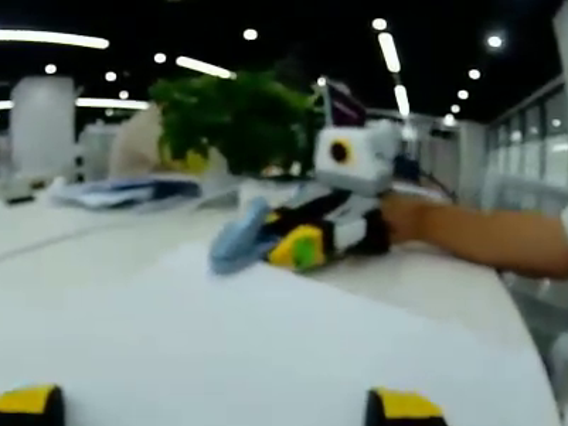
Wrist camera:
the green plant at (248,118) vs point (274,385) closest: point (274,385)
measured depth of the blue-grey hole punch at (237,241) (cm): 22.3
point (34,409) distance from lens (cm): 5.6
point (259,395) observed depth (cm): 11.4
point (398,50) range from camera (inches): 155.9
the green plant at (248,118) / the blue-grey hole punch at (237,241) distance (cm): 31.8
